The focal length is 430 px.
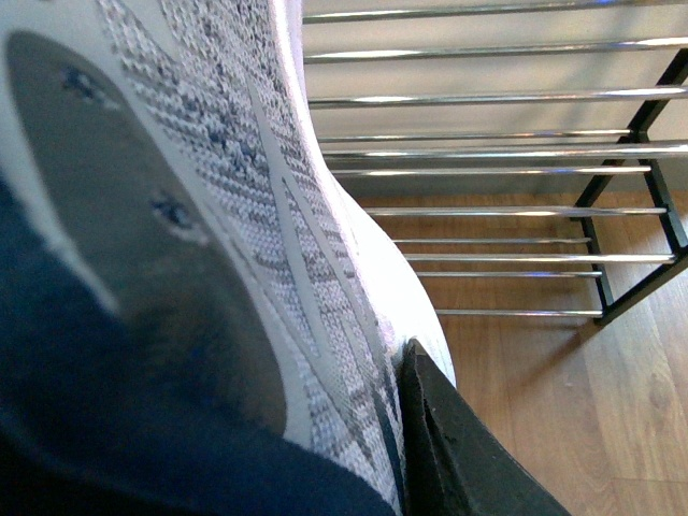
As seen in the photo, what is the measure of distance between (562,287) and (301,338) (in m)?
0.67

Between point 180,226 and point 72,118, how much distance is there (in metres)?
0.02

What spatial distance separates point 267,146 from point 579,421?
654 millimetres

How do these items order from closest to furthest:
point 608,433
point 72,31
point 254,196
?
point 72,31, point 254,196, point 608,433

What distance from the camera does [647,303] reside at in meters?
0.65

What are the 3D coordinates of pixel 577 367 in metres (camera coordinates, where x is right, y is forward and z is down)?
(0.337, 0.613, 0.149)

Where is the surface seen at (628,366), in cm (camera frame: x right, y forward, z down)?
(40.8, 60.9, 14.7)

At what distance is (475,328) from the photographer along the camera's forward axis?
2.126ft

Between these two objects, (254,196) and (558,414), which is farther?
(558,414)

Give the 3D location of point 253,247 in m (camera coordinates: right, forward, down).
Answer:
(-0.013, 0.063, -0.002)

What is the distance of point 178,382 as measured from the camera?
0.159 ft

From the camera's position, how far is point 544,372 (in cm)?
61.3

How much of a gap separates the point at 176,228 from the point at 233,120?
2.6 cm

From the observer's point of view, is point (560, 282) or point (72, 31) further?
point (560, 282)

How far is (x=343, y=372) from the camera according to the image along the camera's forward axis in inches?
2.67

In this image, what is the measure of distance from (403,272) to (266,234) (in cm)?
5.9

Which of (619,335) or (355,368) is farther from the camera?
(619,335)

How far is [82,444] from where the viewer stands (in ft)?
0.14

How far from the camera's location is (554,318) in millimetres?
644

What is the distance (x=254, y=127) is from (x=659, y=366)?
72.7 cm

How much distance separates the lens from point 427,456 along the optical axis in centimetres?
7.0

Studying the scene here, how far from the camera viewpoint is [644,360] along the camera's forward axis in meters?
0.61

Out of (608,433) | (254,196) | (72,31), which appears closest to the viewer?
(72,31)
